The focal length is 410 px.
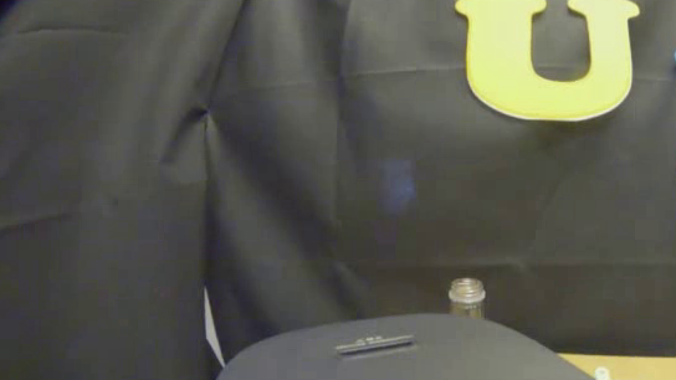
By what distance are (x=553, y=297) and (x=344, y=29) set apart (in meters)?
0.727

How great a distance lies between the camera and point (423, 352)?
0.669 ft

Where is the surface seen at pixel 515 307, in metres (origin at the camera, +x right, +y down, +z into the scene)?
(0.304, 0.232, 0.612)

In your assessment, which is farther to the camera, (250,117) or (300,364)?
(250,117)

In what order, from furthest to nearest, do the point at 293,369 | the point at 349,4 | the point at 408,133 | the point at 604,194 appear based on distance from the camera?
1. the point at 349,4
2. the point at 408,133
3. the point at 604,194
4. the point at 293,369

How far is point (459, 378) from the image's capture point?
174mm

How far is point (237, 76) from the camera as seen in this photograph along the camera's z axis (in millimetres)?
868

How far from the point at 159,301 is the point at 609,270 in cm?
85.1

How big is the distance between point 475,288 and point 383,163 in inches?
14.78

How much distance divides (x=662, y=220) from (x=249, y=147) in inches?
32.18

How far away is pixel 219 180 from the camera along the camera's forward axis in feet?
2.825

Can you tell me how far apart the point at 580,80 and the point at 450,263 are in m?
0.438

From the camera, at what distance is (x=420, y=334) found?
0.224 m

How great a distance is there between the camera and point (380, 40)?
0.741 m

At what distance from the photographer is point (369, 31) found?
2.476 feet

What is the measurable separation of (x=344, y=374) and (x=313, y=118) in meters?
0.647

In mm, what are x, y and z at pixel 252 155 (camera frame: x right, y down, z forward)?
(-184, -86, 834)

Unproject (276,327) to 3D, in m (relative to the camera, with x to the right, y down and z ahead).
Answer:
(-0.150, 0.321, 0.819)

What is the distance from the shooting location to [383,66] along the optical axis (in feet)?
2.401

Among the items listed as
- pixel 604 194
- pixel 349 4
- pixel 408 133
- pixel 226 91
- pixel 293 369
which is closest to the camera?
pixel 293 369

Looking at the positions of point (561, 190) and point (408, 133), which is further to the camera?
point (408, 133)

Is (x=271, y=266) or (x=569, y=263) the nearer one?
(x=569, y=263)

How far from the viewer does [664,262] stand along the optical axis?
496mm
